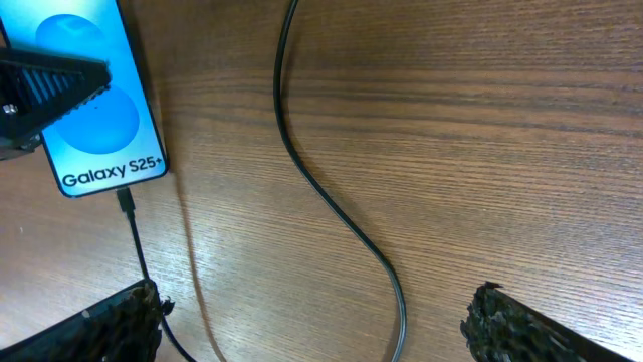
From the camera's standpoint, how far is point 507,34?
0.549 ft

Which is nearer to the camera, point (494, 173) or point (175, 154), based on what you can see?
point (494, 173)

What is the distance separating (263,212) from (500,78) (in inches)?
6.74

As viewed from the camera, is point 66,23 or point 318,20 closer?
point 318,20

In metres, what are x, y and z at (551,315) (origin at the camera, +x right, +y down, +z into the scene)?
(0.122, 0.071, 0.170)

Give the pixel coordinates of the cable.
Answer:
(339,213)

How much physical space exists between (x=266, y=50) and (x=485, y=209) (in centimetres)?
17.3

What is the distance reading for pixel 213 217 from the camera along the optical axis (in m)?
0.261

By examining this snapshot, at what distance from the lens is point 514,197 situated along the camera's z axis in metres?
0.172

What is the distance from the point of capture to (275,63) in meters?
0.222

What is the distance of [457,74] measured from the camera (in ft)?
0.586

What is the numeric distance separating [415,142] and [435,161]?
1.6 centimetres

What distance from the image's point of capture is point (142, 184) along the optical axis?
0.962ft

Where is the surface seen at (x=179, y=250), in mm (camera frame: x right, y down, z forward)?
(-120, 61, 280)

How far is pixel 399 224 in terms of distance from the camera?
19.9 cm

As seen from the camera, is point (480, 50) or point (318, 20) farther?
point (318, 20)

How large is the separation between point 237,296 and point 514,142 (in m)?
0.219

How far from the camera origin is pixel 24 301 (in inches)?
15.86
